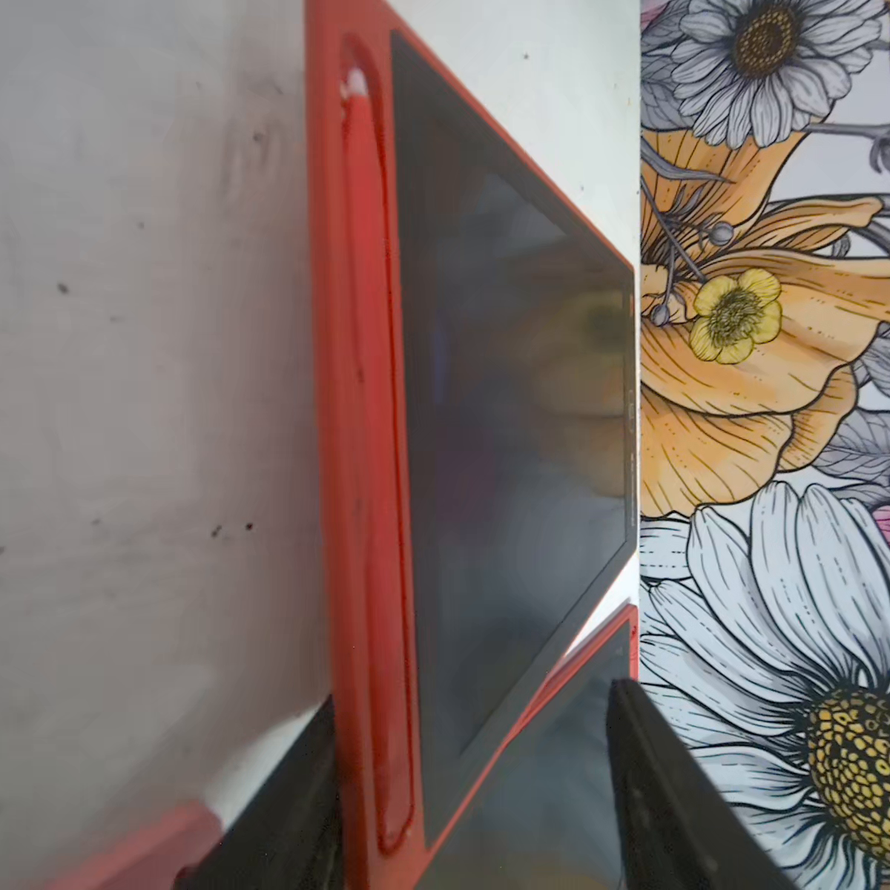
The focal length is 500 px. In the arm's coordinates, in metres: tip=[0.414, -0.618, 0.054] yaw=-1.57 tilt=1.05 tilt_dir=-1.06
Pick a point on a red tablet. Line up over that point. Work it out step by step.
Red tablet: at (475, 320)
Spot straight below the gripper: (433, 689)
Offset right in the picture ~ 0.016 m
Offset up in the picture ~ 0.074 m
Picture right, in the arm's axes = (cos(yaw), sin(yaw)) = (cos(-1.57), sin(-1.57)) = (0.001, -1.000)
Picture up, in the arm's axes = (-sin(yaw), cos(yaw)) = (1.000, 0.001)
Move = offset right * picture right + offset up * picture up = 0.016 * (0.001, -1.000) + 0.074 * (1.000, 0.001) = (0.074, -0.016) m
Goal = tip + move = (0.414, -0.618) + (0.074, -0.016) = (0.488, -0.634) m
Length of the move = sqrt(0.074**2 + (-0.016)**2) = 0.076 m
Lined up to begin with (within 0.02 m)? 0.076 >= 0.02, so no
